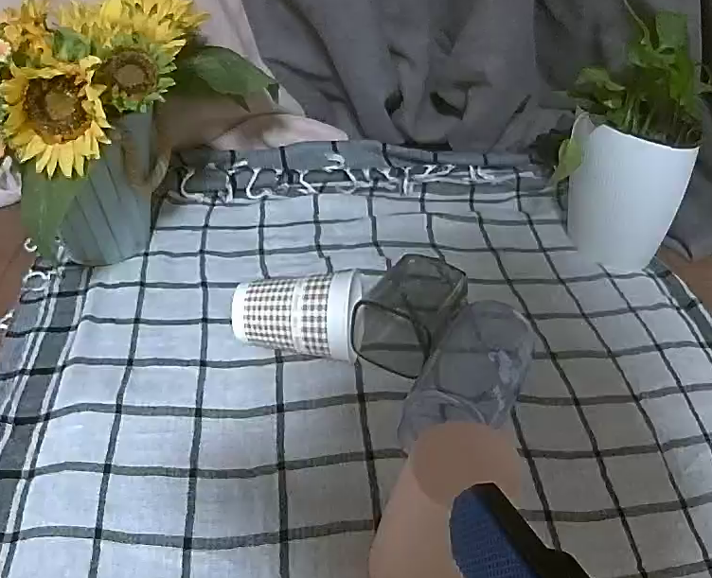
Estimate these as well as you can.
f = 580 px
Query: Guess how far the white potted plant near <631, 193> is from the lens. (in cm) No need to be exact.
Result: Around 54 cm.
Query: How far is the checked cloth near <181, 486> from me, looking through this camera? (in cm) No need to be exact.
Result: It's roughly 36 cm from the lens.
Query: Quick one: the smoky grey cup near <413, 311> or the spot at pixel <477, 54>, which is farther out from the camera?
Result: The more distant is the spot at pixel <477, 54>.
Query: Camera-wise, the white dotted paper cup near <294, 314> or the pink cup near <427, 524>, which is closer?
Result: It's the pink cup.
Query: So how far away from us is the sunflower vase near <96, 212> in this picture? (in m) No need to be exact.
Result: Around 0.51 m.
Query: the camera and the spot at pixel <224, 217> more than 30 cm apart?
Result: yep
